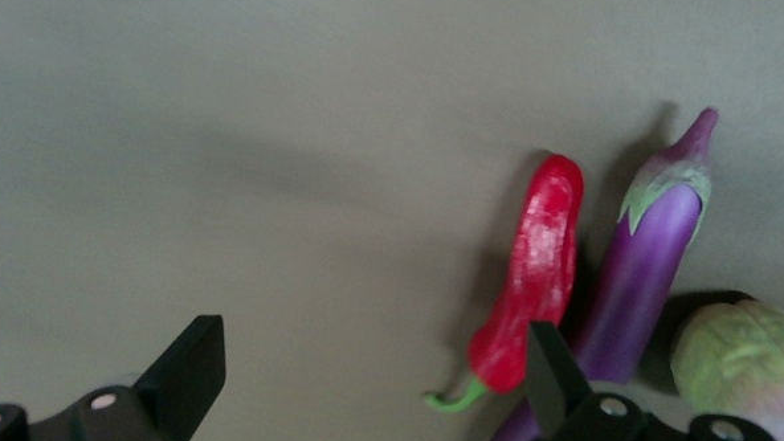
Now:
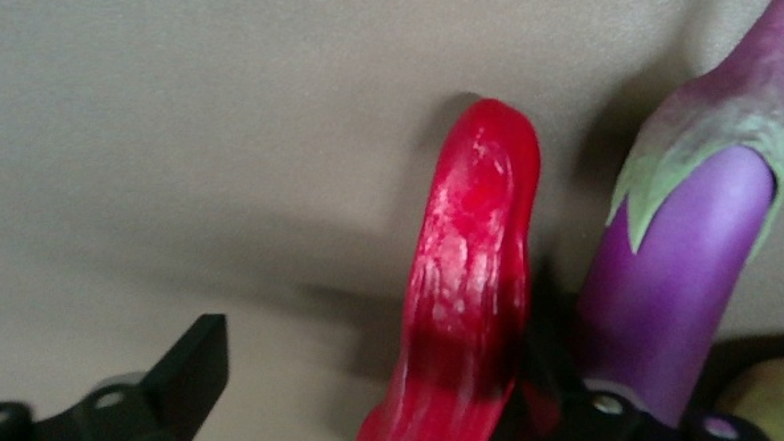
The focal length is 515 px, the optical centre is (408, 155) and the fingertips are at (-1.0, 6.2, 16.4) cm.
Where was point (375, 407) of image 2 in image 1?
[483, 325]
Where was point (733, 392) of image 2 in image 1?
[685, 322]
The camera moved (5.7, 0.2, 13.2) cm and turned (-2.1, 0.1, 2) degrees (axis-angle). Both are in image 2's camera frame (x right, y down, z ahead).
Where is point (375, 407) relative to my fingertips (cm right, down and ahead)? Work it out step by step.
Same point in image 1: (483, 325)
Lens distortion: small
Without the rotation = (483, 325) rotated by (2.1, -0.1, -2) degrees = (487, 302)
Shift in x = 487 - 375 = 112 px
Pixels from centre = 487 - 408 = 79 px
Depth = (focal length * move right - pixels from centre * move ahead) / shift = (515 * 5.7 - 79 * 13.2) / 112 = (2935.5 - 1042.8) / 112 = 1892.7 / 112 = 16.9 cm
Right of the camera = (x - centre x) * depth / focal length = (375 - 408) * 16.9 / 515 = -1.1 cm
Down from the camera = (y - centre y) * depth / focal length = (407 - 155) * 16.9 / 515 = 8.3 cm
From the fingertips = (right, down, depth) - fingertips = (-1.1, 8.3, 16.9) - (-1.0, 6.2, 16.4) = (-0.1, 2.1, 0.5) cm
Between the fingers? no
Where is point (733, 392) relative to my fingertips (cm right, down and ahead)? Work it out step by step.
Same point in image 1: (685, 322)
Lens distortion: small
Without the rotation = (685, 322) rotated by (2.1, -0.1, -2) degrees = (686, 292)
Shift in y = 292 - 392 = -100 px
Pixels from centre = 292 - 155 = 137 px
Depth = (focal length * move down - pixels from centre * move ahead) / shift = (515 * 0.2 - 137 * 13.2) / (-100) = (103 - 1808.4) / (-100) = -1705.4 / (-100) = 17.1 cm
Right of the camera ≈ 10.9 cm
Down from the camera ≈ 8.0 cm
From the fingertips = (right, down, depth) - fingertips = (10.9, 8.0, 17.1) - (-1.0, 6.2, 16.4) = (11.9, 1.8, 0.7) cm
Between the fingers? no
